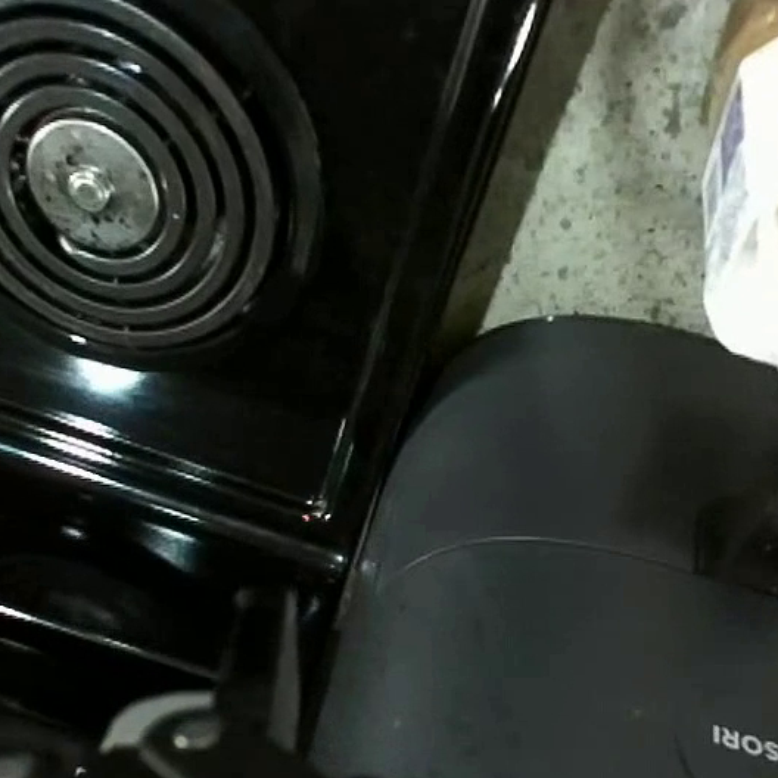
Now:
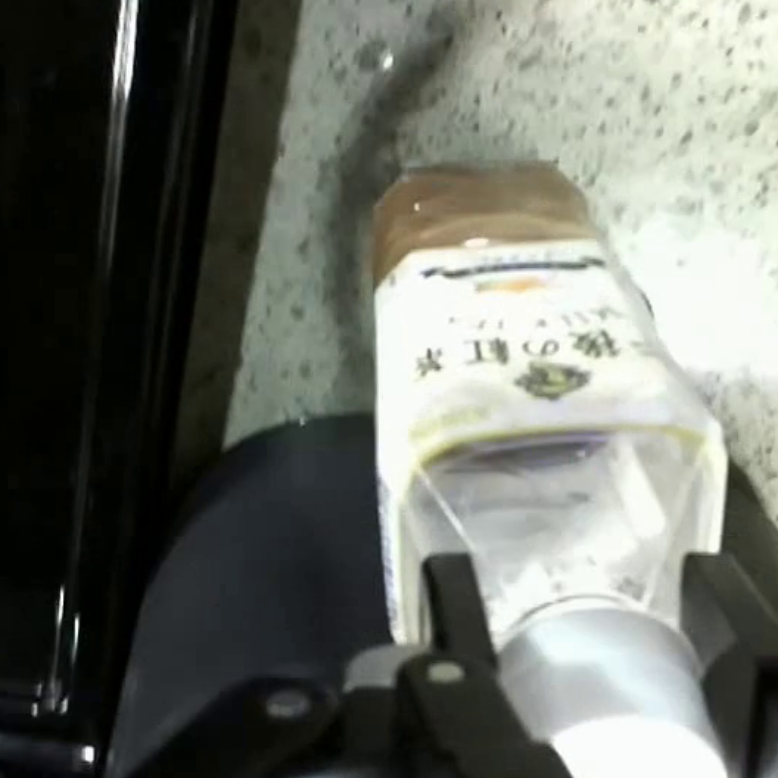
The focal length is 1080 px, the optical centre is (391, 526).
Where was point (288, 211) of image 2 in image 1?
[574, 139]
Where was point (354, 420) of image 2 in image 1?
[592, 318]
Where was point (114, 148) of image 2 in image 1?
[448, 95]
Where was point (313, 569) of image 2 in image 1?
[549, 450]
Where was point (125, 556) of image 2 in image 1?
[396, 410]
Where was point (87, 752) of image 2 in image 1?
[339, 557]
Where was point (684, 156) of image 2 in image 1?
out of view
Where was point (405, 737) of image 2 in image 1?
on the gripper
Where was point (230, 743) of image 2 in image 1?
on the gripper
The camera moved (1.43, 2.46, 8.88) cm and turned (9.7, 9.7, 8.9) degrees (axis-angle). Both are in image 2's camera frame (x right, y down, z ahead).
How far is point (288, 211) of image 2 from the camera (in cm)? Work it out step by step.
Same point in image 1: (574, 139)
Lens distortion: small
With the camera's turn undone = (574, 139) rotated by (-9.7, -9.7, -8.9) degrees = (341, 329)
Parallax in y = 329 − 211 = 118 px
Pixels from centre = 329 − 526 = -197 px
Depth = (focal length × move down − pixels from centre × move ahead) / parallax = (1080 × 2.46 − (-197) × 8.88) / 118 = (2656.8 − (-1749.36)) / 118 = 4406.16 / 118 = 37.3 cm
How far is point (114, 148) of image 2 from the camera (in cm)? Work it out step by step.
Same point in image 1: (448, 95)
Lens distortion: small
With the camera's turn undone = (448, 95) rotated by (-9.7, -9.7, -8.9) degrees = (216, 302)
Parallax in y = 302 − 148 = 154 px
Pixels from centre = 302 − 526 = -224 px
Depth = (focal length × move down − pixels from centre × move ahead) / parallax = (1080 × 2.46 − (-224) × 8.88) / 154 = (2656.8 − (-1989.12)) / 154 = 4645.92 / 154 = 30.2 cm
